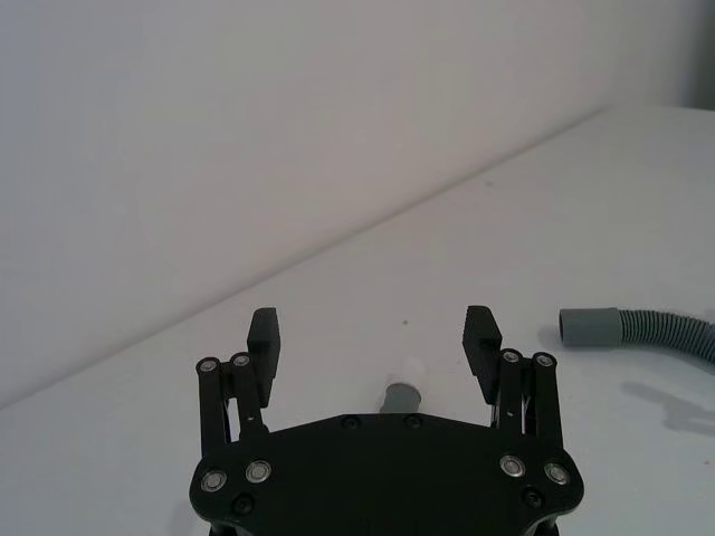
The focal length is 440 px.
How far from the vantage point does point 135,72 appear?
34.2cm

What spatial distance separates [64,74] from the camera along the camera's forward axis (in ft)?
1.035

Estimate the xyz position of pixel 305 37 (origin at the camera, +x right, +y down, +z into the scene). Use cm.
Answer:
(-4.8, -22.1, 41.5)

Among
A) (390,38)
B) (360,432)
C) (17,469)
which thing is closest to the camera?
(360,432)

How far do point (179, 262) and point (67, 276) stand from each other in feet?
0.305

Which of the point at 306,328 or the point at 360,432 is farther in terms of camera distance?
the point at 306,328

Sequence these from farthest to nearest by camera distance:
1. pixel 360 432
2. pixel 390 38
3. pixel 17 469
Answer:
pixel 390 38 > pixel 17 469 > pixel 360 432

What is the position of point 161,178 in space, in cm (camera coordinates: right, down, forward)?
(-17.1, -8.1, 38.5)

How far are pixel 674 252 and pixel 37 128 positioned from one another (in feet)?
1.843

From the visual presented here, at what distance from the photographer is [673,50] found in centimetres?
85.1

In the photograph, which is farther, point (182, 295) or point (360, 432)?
point (182, 295)

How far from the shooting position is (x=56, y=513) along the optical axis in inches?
12.69

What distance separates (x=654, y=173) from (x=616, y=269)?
0.225 m

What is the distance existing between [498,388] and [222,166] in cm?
35.2

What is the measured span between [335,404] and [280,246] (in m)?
0.205

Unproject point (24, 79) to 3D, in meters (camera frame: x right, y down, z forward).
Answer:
(-0.232, -0.133, 0.304)

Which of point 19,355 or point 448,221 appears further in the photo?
point 448,221

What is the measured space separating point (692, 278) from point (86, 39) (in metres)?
0.532

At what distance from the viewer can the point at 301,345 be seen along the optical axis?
1.351ft

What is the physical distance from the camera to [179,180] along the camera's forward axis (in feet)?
1.295

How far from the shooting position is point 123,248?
1.274 feet

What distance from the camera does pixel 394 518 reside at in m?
0.085

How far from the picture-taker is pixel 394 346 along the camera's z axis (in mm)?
393
